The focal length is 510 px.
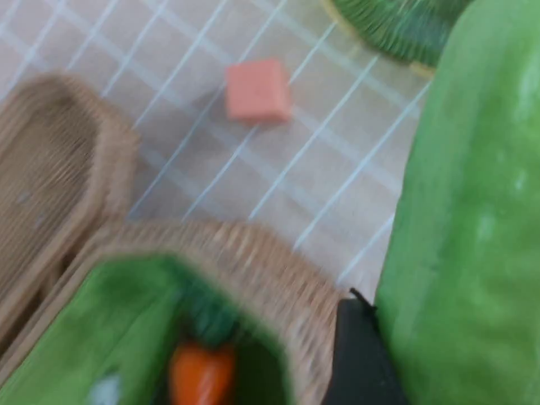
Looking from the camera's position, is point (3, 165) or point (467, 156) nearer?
point (467, 156)

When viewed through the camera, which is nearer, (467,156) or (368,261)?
(467,156)

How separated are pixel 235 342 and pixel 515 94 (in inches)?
11.06

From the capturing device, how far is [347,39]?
0.360 m

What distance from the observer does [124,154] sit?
35.0cm

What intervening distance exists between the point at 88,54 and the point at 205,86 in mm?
113

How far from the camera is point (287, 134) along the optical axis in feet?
1.221

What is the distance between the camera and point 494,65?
0.077 metres

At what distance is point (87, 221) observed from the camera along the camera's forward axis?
311 millimetres

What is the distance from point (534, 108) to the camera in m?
0.075

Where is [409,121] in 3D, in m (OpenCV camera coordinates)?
(0.095, -0.055, 0.347)

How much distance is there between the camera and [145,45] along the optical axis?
41.4 centimetres

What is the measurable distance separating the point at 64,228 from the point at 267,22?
20.8 centimetres

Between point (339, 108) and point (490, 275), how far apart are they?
29.4 cm

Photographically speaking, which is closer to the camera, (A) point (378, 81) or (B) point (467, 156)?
(B) point (467, 156)

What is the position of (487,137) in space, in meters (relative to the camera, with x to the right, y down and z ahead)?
(0.033, -0.010, 0.078)

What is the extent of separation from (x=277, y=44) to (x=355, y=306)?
30.9 cm

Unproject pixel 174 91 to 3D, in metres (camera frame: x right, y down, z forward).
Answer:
(-0.075, -0.088, 0.403)

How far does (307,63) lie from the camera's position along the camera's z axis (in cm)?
37.0

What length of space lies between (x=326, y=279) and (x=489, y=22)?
0.288 metres

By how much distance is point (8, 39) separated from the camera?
456 mm
